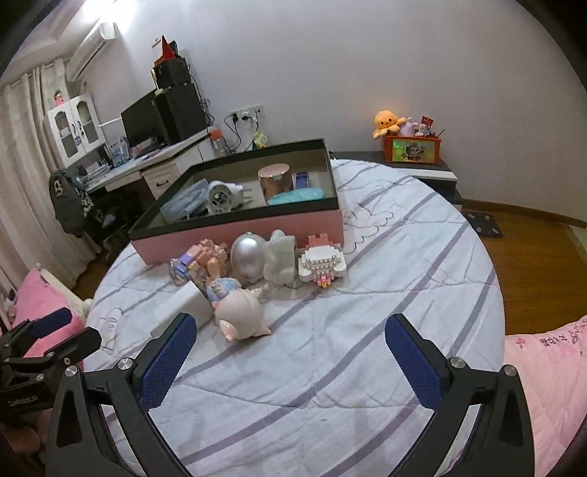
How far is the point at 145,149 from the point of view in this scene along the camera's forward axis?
57.15 inches

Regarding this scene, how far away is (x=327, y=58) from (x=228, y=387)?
147.9cm

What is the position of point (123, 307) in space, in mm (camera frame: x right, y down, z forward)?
(-215, 72, 229)

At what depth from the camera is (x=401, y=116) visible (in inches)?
42.05

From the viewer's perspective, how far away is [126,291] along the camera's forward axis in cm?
25.3

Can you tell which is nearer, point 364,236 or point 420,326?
point 420,326

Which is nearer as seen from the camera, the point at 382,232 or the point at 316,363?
the point at 316,363

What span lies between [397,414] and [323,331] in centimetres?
8.8

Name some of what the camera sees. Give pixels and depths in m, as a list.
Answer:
- pink box (234, 235): 0.240 m
- white figurine (280, 259): 0.200 m
- white fan-like gadget (221, 196): 0.314 m
- copper can (274, 179): 0.293 m
- bed (330, 367): 0.147 m
- teal lid (297, 194): 0.267 m

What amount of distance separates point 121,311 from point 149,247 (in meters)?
0.096

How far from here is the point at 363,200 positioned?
0.967 ft

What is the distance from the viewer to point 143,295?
0.790 feet

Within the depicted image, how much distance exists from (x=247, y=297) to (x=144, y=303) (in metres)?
0.155

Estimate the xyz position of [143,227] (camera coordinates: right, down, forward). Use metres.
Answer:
(-0.219, -0.037, 0.290)

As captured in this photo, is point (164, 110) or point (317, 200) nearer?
point (317, 200)

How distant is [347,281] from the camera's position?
0.203 m

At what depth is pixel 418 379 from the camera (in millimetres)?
69

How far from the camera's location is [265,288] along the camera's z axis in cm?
20.7
